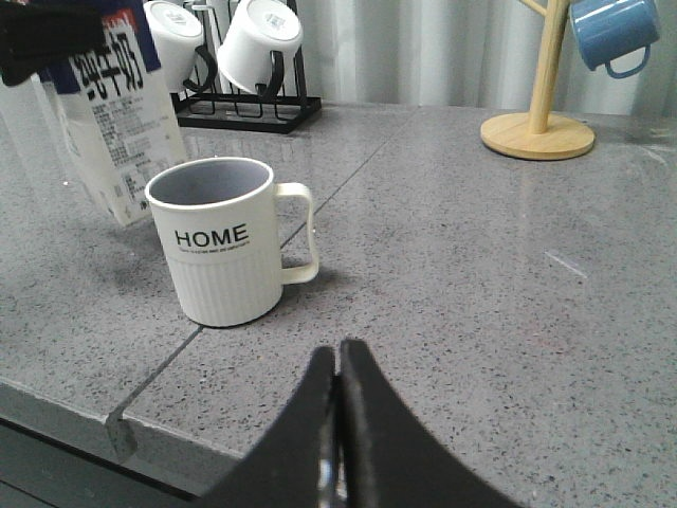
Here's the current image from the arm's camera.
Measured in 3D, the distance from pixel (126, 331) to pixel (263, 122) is 42.7 centimeters.
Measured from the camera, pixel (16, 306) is 40.0 centimeters away.
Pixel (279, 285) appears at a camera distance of 37.6 centimeters.
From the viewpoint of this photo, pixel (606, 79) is 70.8 centimeters away.
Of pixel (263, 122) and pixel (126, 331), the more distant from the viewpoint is pixel (263, 122).
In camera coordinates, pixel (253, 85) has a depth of 67.7 centimeters.
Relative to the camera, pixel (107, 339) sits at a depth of 36.0 centimeters.
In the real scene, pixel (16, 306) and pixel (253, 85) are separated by 39.9 centimeters, point to point.
